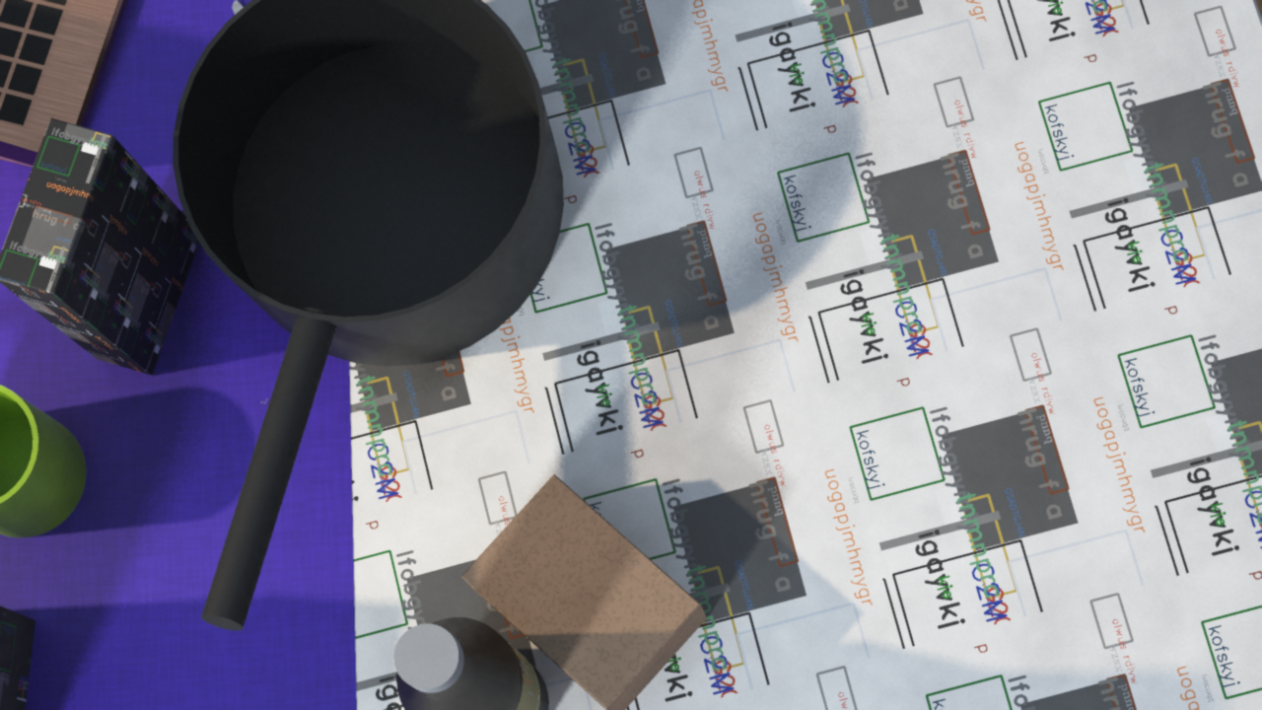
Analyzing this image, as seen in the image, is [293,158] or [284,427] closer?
[284,427]

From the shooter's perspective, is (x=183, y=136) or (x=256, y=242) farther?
(x=256, y=242)

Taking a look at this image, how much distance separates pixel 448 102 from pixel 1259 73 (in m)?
0.46

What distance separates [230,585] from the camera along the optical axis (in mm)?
1274

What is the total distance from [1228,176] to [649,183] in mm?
325

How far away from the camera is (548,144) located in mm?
1362

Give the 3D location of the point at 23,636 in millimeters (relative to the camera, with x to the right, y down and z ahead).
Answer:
(-334, 155, 1403)

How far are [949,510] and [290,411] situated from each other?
1.193 ft

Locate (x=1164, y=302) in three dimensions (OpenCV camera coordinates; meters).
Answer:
(0.295, -0.029, 1.413)

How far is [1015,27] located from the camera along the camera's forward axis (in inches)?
57.33

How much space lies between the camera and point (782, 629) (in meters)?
1.39

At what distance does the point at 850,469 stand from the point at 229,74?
40.6cm

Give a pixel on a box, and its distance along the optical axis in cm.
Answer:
(99, 248), 131.4 cm

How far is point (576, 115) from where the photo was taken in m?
1.47

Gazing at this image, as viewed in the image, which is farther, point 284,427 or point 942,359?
point 942,359

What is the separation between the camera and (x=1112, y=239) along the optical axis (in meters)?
1.42

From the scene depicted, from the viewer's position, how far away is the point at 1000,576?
138.6 cm

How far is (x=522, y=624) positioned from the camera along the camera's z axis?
4.398 ft

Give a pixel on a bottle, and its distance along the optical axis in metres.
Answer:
[464,670], 1.191 metres
